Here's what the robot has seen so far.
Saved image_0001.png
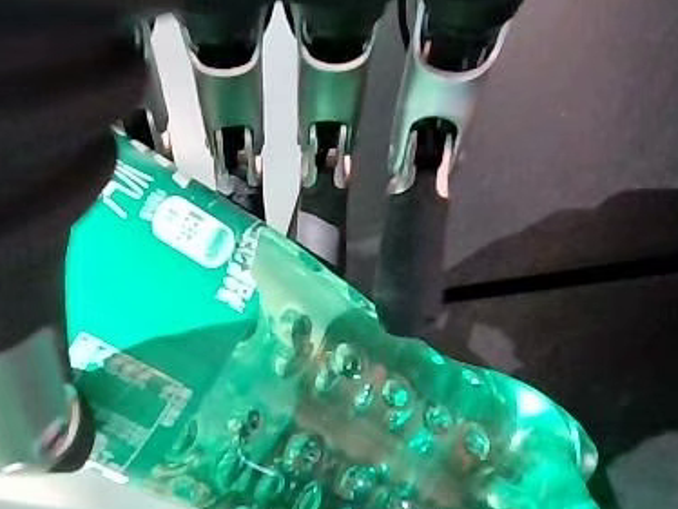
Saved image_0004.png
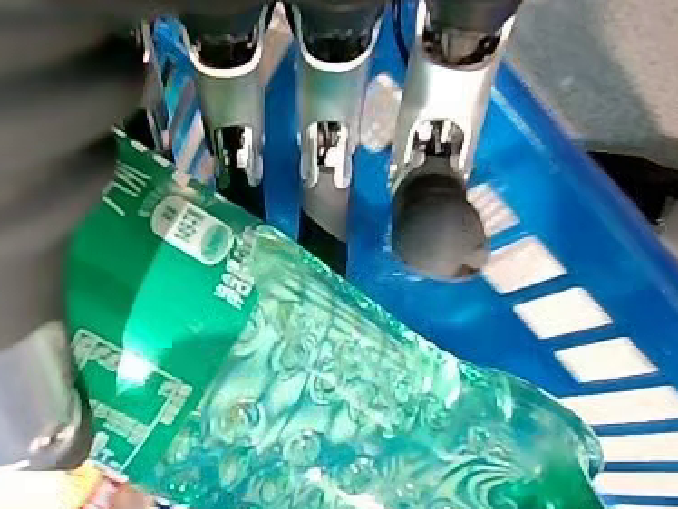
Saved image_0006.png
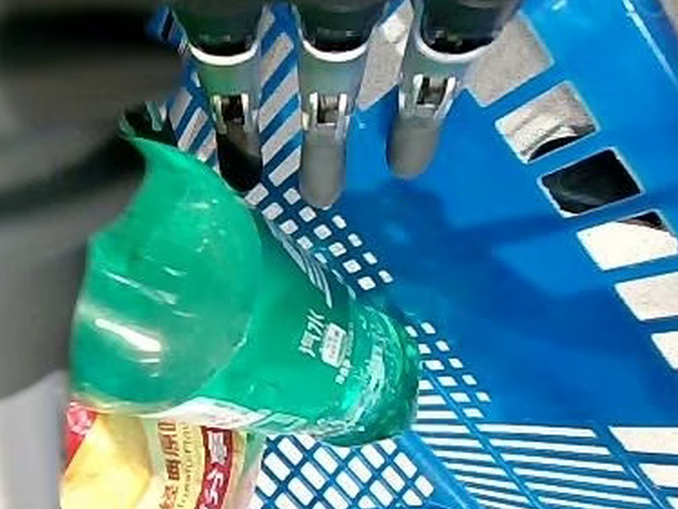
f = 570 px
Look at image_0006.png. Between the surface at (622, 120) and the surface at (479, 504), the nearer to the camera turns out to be the surface at (622, 120).
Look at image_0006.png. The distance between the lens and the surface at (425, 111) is 6 in.
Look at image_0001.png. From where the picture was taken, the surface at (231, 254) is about 4 in away.
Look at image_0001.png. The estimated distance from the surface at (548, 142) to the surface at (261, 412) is 5 in.
